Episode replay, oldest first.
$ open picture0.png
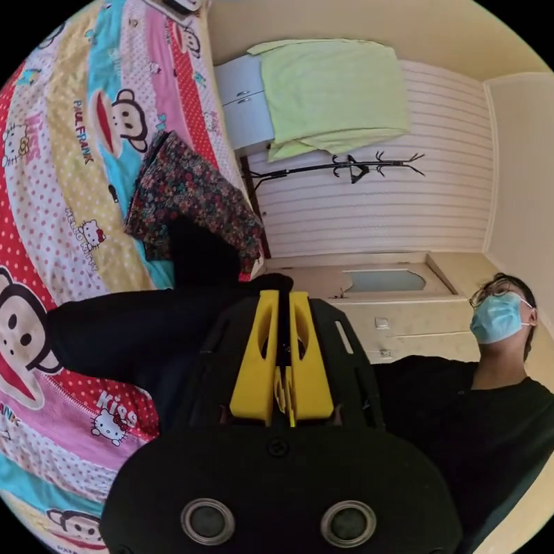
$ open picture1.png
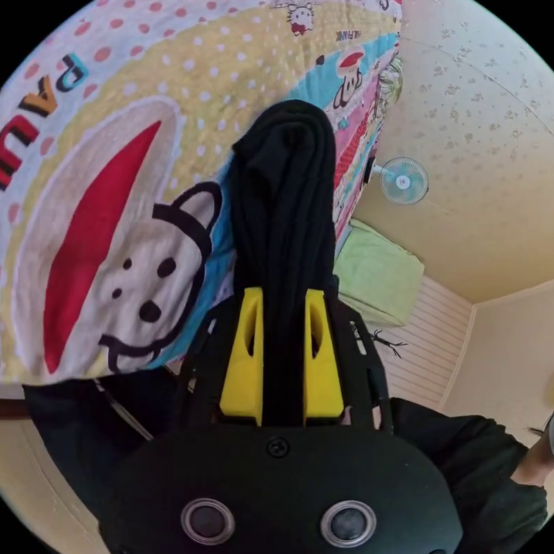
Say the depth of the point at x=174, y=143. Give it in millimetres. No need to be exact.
81 mm
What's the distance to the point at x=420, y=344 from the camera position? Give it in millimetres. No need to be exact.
1732 mm
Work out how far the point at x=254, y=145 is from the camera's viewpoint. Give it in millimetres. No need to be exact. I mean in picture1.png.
124 mm
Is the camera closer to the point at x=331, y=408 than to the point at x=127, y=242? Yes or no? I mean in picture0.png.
yes
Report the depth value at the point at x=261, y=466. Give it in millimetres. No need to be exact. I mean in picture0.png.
37 mm
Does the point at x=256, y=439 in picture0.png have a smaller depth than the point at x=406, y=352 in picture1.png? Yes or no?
yes
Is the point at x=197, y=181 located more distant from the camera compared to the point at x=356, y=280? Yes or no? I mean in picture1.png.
no
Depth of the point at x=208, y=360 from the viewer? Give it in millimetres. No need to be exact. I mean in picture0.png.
75 mm
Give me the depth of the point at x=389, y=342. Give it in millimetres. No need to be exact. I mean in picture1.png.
1756 mm
